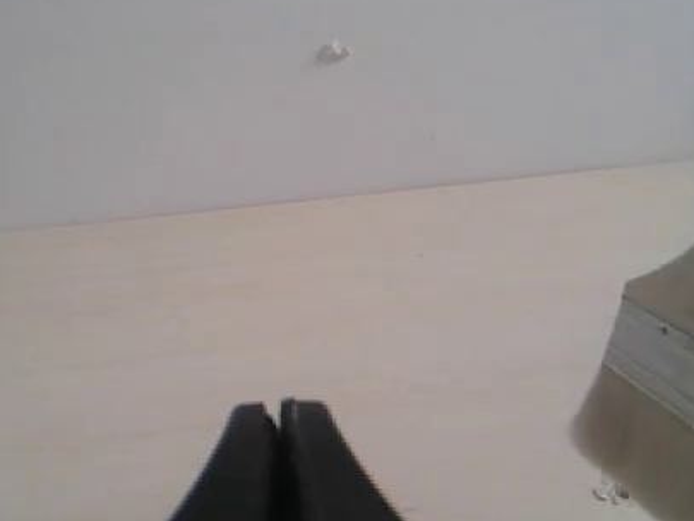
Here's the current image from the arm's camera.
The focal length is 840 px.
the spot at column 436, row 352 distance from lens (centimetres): 52.1
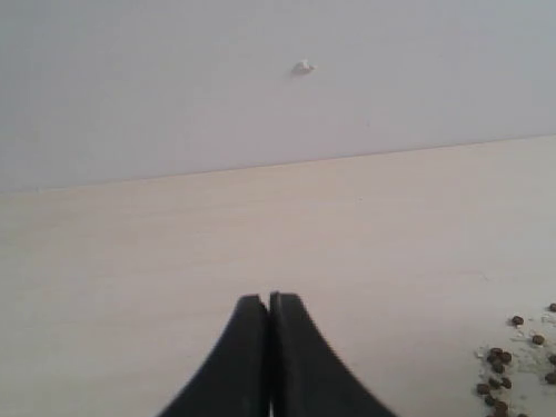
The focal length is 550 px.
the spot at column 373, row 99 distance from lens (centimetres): 69.7
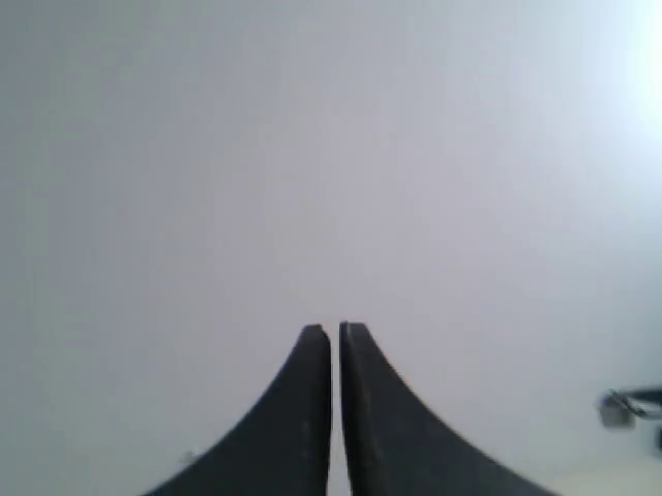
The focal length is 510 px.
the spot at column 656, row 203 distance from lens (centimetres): 82.2
